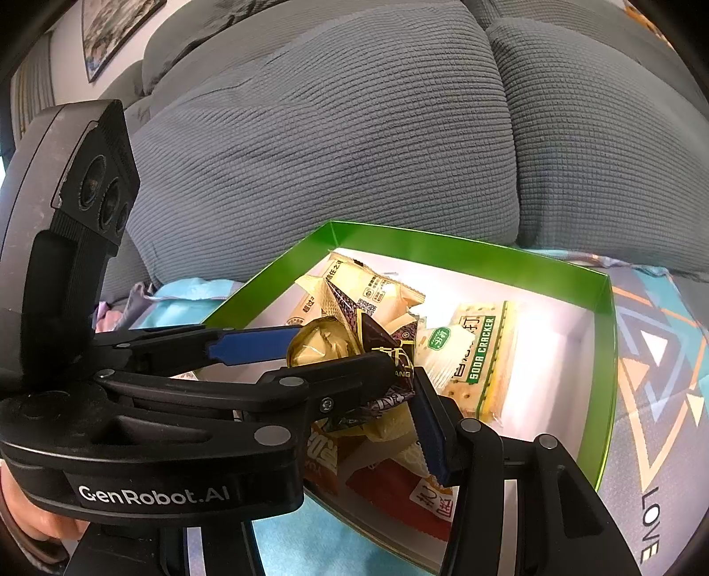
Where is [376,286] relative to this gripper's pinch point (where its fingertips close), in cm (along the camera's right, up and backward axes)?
(1.4, 4.7, -4.9)

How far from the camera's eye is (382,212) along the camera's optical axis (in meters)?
0.273

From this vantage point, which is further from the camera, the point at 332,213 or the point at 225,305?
the point at 332,213

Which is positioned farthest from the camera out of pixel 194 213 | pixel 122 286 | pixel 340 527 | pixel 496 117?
pixel 122 286

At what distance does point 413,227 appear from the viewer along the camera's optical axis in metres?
0.281

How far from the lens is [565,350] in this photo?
0.567 feet

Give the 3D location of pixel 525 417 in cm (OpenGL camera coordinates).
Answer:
(11.8, -7.9, -14.7)

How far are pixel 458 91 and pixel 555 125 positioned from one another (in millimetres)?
113

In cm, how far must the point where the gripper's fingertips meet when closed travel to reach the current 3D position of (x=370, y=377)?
3.7

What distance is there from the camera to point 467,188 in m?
0.253

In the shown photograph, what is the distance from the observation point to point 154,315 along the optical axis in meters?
0.394

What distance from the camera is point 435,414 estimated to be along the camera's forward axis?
0.266 ft

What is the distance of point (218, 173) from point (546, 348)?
37.8 centimetres

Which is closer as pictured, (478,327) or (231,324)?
(478,327)

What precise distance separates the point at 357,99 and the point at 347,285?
184 millimetres

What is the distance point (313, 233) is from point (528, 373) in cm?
23.5

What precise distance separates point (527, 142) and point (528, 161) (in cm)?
2.4

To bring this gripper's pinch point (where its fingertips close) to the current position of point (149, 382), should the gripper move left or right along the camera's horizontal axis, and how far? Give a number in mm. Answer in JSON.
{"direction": "left", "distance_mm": 54}

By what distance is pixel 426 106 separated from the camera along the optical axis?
0.673ft

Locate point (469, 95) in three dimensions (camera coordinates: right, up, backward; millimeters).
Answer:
(117, 207, -197)

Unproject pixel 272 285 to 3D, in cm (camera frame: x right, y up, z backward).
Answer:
(-7.5, 1.5, -24.8)

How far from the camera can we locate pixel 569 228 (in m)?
0.237

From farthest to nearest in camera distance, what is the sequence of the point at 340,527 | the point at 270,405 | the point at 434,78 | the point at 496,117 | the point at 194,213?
the point at 194,213, the point at 496,117, the point at 434,78, the point at 340,527, the point at 270,405

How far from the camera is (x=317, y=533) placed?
0.123 metres

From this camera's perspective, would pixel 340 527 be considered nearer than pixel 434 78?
Yes

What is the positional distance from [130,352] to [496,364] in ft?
0.660

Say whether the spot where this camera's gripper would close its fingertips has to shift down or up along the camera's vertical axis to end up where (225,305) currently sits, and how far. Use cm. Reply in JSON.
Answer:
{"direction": "up", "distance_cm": 3.3}
